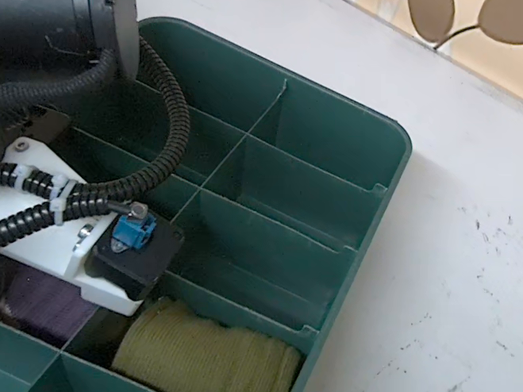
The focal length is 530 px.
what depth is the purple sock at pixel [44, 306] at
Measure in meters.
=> 0.334 m
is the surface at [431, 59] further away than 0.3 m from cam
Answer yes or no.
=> Yes
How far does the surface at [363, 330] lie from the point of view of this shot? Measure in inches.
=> 15.8 in
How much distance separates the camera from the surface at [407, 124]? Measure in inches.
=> 21.4 in
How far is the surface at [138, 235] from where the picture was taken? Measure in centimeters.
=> 28.8 cm
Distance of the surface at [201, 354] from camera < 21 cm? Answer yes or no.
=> No
